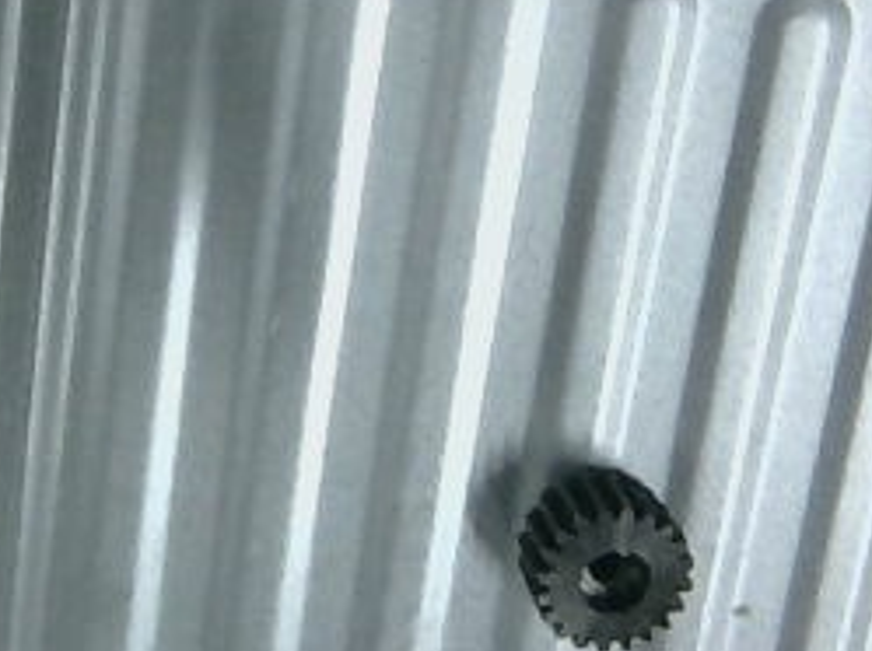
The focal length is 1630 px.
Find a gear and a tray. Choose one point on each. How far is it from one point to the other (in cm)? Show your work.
Gear: pixel (604, 544), depth ≈ 21.2 cm
Tray: pixel (439, 113), depth ≈ 21.1 cm
Difference across the image ≈ 6.0 cm
Depth difference = 21.2 - 21.1 = 0.1 cm
Total distance = √(difference across the image² + depth difference²) = √(6.0² + 0.1²) = 6.0 cm
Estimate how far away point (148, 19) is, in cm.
20.7
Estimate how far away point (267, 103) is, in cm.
21.0
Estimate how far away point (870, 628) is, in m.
0.230
